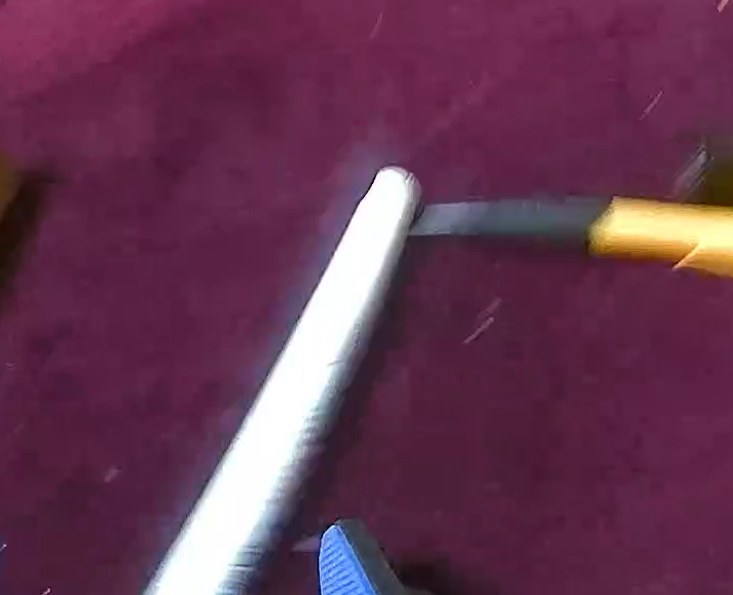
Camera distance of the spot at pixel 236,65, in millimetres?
291
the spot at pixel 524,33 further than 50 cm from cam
no
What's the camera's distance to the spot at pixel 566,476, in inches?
7
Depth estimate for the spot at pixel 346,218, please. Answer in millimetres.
226
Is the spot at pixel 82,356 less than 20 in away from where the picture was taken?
yes
